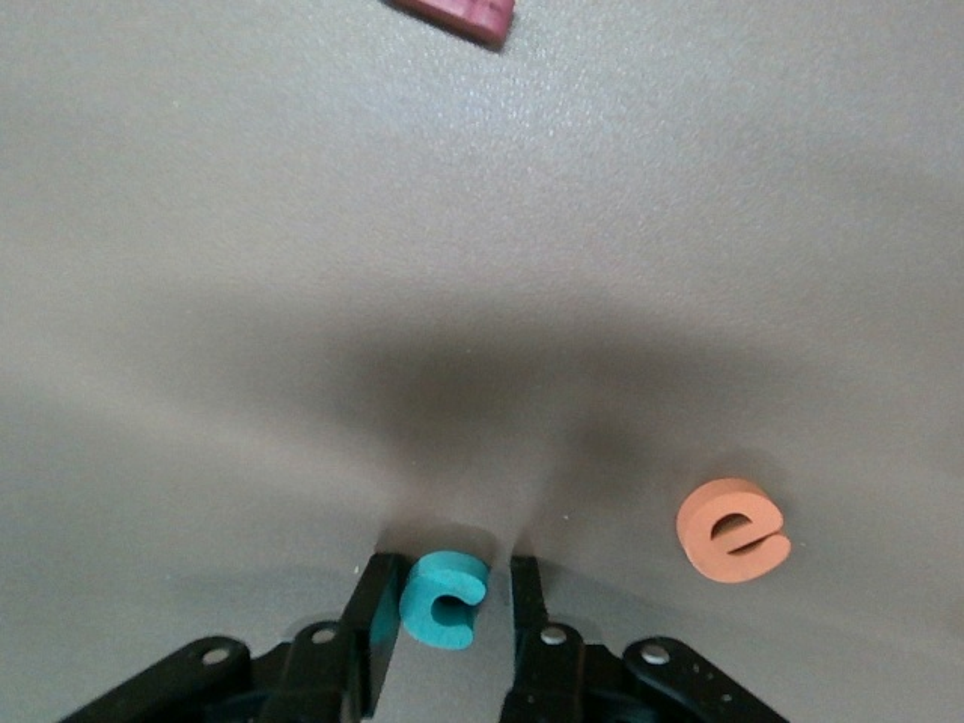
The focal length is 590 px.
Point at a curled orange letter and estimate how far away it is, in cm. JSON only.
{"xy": [734, 541], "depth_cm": 14.4}
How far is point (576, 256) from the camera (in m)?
0.133
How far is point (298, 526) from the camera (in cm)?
15.3
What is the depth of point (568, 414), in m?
0.143
